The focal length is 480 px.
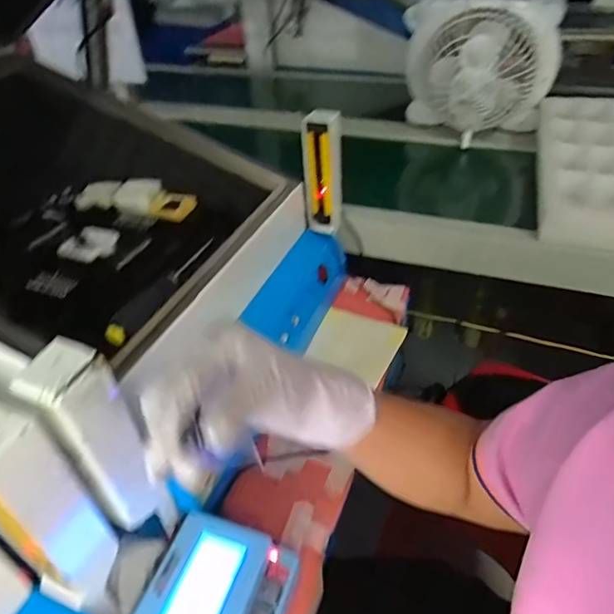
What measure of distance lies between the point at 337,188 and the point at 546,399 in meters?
0.41

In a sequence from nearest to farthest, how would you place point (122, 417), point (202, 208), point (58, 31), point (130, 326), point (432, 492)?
point (122, 417) < point (432, 492) < point (130, 326) < point (202, 208) < point (58, 31)

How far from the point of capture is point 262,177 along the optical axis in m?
0.64

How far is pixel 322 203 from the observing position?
658mm

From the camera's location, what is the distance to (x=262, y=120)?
104.2 cm

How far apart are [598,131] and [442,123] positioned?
0.27 metres

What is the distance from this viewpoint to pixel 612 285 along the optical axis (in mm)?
611

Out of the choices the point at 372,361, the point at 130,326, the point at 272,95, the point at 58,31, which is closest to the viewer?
the point at 130,326

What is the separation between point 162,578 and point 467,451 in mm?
254

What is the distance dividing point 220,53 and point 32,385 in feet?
4.82

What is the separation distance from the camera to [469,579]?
58.5 centimetres

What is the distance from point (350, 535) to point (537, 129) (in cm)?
76.4

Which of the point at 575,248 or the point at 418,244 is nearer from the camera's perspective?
the point at 575,248

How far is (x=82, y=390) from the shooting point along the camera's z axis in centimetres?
28.7

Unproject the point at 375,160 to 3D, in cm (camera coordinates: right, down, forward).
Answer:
(14.5, -30.8, 99.5)

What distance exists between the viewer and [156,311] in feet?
1.58

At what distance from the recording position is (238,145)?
1.20 m

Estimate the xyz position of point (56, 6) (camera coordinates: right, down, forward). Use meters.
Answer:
(-0.573, -0.688, 1.079)

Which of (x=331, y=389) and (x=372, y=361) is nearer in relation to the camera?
(x=331, y=389)

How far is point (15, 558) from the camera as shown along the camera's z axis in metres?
0.33

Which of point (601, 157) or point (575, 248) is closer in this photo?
point (575, 248)

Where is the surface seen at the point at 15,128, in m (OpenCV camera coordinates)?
(-0.412, -0.254, 0.681)

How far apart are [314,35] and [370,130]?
604 mm
